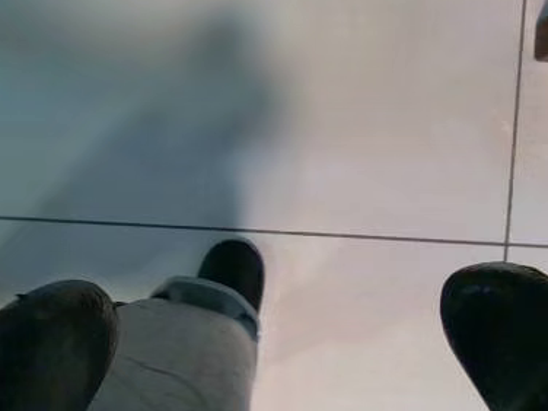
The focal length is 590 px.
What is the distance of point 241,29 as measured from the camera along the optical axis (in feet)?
1.949

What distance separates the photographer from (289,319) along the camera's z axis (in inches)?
23.31

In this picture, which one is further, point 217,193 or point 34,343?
point 217,193

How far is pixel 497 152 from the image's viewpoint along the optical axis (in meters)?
0.614

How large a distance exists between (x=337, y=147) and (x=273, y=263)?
13.3 cm

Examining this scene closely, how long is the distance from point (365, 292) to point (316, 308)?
5.3cm

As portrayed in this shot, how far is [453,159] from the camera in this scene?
0.609m

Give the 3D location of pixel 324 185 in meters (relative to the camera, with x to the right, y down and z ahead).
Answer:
(0.049, -0.020, 0.595)

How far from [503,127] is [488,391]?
0.572 meters

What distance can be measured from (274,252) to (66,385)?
52.1cm

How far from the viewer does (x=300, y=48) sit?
599 mm

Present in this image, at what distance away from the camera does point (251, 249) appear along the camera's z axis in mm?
584

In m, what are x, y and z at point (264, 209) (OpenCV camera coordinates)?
(-0.011, 0.004, 0.589)

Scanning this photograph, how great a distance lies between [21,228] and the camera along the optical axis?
579 mm

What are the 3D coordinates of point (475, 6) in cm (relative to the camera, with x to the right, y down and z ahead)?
(20.3, -20.1, 62.0)

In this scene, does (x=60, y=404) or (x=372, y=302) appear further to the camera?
(x=372, y=302)

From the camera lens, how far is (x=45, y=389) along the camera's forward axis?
0.072 m

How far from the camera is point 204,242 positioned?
1.924ft

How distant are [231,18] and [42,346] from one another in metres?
0.558

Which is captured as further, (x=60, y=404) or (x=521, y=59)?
(x=521, y=59)

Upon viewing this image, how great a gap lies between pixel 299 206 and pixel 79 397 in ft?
1.678
